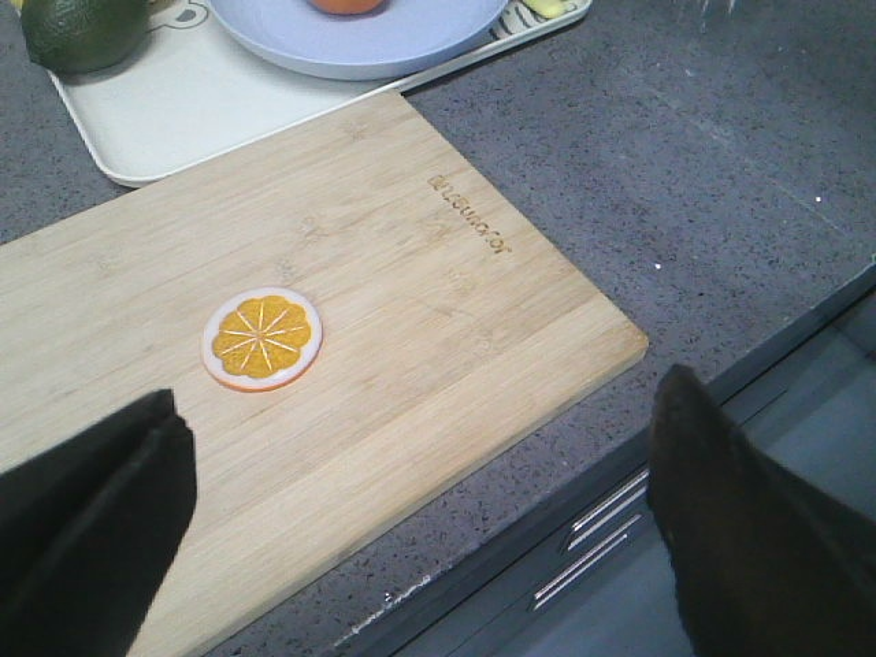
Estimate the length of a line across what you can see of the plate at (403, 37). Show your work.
Real size ≈ 16.7 cm
Edge pixels: (237, 40), (479, 40)
Apparent size = 479 − 237 = 242 px
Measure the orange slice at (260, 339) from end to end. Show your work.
Real size ≈ 5.6 cm
Edge pixels: (203, 339), (320, 339)
Apparent size = 320 − 203 = 117 px
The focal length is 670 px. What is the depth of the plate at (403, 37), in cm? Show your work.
Depth = focal length × real size / apparent size = 670 × 16.7 / 242 = 46.2 cm
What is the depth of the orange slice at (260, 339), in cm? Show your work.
Depth = focal length × real size / apparent size = 670 × 5.6 / 117 = 32.1 cm
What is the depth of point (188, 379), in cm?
31.5
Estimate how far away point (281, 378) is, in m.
0.312
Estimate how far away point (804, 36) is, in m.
0.495
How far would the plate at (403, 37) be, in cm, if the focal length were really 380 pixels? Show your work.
Depth = focal length × real size / apparent size = 380 × 16.7 / 242 = 26.2 cm
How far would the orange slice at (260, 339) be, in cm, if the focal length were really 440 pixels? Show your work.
Depth = focal length × real size / apparent size = 440 × 5.6 / 117 = 21.1 cm
